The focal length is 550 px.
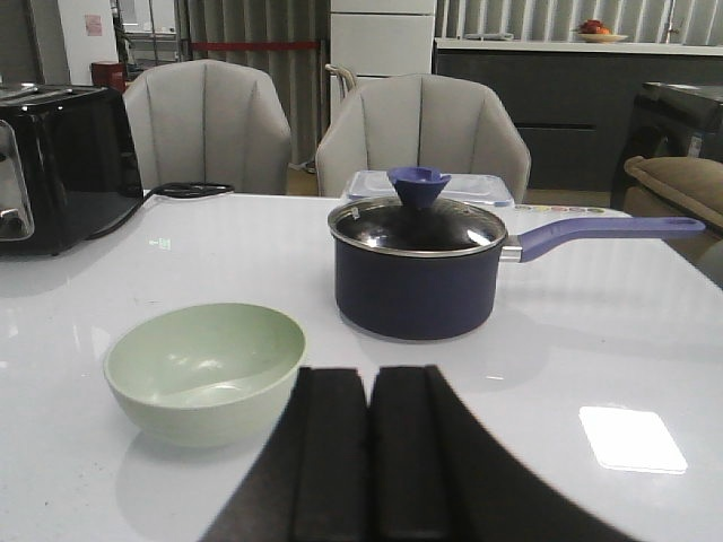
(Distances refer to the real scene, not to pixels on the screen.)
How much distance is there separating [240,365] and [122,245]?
0.348 meters

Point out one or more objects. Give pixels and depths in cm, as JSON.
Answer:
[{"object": "long handle", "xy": [610, 232], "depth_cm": 51.6}]

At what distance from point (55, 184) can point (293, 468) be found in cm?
65.7

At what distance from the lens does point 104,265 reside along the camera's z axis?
25.75 inches

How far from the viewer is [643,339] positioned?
523 mm

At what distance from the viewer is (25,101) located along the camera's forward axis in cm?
63.8

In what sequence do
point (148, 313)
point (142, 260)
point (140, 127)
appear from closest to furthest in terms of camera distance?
point (148, 313) → point (142, 260) → point (140, 127)

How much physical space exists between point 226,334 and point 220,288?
163 millimetres

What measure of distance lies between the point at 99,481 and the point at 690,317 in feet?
1.793

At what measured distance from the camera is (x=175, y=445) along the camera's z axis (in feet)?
1.248

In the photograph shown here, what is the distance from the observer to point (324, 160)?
49.57 inches

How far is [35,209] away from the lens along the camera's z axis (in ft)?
2.068

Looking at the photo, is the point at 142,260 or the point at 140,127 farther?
the point at 140,127

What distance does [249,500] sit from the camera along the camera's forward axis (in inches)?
3.02

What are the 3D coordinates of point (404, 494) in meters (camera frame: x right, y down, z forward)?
(0.007, 0.034, 0.081)

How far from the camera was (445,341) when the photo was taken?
51.1 centimetres

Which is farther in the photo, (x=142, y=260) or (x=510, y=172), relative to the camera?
(x=510, y=172)

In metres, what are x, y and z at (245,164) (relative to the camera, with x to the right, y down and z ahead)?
(-0.310, -0.259, 1.541)
